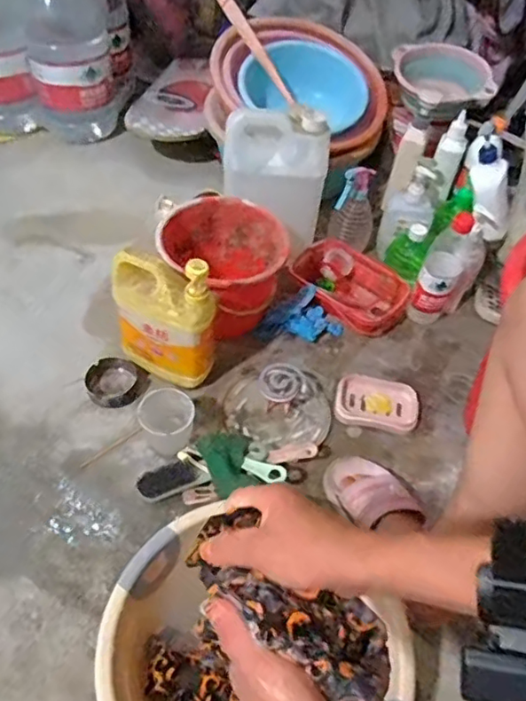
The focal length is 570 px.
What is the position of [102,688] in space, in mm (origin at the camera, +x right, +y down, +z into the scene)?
(-155, 327, 537)

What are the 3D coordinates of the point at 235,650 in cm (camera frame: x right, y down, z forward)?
(-1.7, 18.1, 33.6)

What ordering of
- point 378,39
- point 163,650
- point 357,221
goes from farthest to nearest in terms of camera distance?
1. point 378,39
2. point 357,221
3. point 163,650

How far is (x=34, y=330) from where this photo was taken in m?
0.978

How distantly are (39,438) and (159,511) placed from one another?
0.761 feet

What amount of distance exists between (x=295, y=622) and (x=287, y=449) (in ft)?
1.615

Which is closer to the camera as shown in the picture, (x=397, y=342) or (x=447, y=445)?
(x=447, y=445)

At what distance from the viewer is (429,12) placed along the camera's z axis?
1280 millimetres

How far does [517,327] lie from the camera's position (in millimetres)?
493

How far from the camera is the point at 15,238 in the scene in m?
1.108

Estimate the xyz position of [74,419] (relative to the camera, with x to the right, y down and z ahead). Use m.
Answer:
(-0.292, 0.107, 0.875)

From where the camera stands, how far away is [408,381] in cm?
97.0

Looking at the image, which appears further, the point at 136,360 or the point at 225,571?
the point at 136,360

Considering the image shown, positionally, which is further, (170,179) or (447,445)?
(170,179)

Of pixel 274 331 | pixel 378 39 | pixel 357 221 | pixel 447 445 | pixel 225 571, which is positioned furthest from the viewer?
pixel 378 39

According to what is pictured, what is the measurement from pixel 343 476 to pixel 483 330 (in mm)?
424

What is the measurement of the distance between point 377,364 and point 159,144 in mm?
684

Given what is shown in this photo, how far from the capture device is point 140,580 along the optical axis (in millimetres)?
626

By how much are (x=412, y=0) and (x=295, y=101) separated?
0.364 meters

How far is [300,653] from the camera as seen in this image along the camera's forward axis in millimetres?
335

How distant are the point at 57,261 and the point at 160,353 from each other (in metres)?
0.355

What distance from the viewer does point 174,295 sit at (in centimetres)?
76.6

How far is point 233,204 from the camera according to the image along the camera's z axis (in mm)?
961
